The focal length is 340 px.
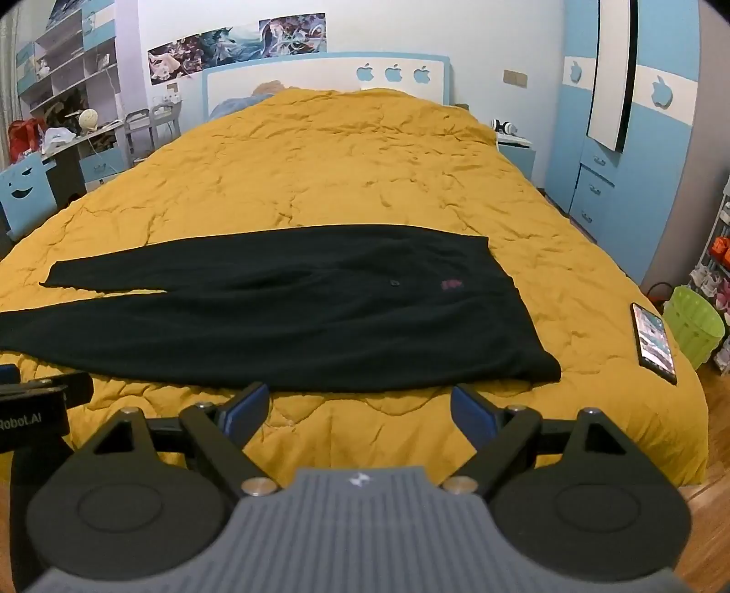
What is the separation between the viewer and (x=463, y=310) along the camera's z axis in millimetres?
489

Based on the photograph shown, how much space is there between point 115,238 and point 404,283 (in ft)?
2.262

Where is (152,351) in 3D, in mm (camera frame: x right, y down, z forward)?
(-289, 65, 404)

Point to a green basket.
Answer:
(696, 325)

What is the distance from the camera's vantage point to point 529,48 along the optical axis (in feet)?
5.073

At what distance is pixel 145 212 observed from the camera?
0.764 meters

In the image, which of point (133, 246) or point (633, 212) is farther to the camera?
point (633, 212)

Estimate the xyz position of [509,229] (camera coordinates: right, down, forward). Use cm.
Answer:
(31.7, -16.2, 67.5)

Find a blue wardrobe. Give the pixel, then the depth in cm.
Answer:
(611, 150), 132.3 cm

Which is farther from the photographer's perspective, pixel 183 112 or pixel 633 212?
pixel 183 112

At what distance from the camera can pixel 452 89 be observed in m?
1.804

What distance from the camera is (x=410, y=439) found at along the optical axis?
13.95 inches

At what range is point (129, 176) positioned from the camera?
943mm

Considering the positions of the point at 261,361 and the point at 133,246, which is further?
the point at 133,246

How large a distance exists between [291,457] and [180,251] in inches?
18.72

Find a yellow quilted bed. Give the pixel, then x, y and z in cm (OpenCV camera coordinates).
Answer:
(346,169), at (-4.5, -40.2, 95.8)

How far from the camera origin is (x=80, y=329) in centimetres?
41.5

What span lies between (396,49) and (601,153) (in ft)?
4.486

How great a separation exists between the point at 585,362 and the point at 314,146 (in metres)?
1.163

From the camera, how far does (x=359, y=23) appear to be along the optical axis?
156.9 cm

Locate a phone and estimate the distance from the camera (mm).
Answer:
(654, 341), 439 mm
